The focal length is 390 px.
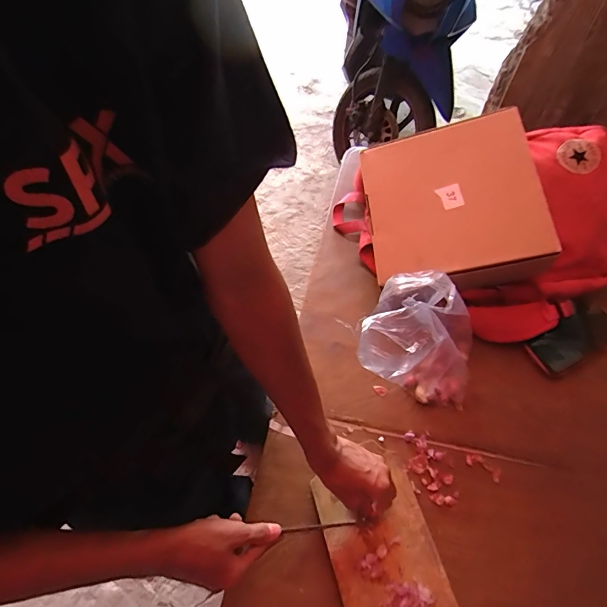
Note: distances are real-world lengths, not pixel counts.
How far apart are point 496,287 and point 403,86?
113.0 cm

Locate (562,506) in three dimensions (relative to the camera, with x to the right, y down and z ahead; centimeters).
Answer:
(36.9, 29.0, 53.6)

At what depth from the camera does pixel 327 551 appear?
0.523 meters

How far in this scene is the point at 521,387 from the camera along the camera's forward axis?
0.610 m

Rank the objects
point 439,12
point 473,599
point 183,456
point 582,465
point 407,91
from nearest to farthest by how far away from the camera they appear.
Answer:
point 183,456 < point 473,599 < point 582,465 < point 439,12 < point 407,91

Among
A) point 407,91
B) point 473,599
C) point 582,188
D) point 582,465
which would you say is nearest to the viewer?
point 473,599

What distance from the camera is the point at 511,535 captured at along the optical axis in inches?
20.75

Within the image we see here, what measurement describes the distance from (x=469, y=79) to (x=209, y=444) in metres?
2.343

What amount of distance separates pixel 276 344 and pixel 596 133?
0.655m

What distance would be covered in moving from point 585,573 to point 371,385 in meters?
0.372

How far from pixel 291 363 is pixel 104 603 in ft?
4.007

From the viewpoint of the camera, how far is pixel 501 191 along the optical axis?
58.0 centimetres

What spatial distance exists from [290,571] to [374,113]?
154.8 cm

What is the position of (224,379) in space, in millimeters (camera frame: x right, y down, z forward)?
(-86, 84, 434)

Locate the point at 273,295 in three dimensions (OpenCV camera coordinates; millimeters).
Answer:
(-25, -7, 341)

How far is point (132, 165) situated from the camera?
0.218 m

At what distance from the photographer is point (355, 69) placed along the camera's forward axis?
1624 mm

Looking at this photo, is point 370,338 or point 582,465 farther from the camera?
point 582,465

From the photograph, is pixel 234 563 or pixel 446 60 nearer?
pixel 234 563

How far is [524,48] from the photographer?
1.344 meters

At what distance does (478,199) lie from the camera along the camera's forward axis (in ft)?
1.953

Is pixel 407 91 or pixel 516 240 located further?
pixel 407 91

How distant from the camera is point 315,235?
174.4 centimetres
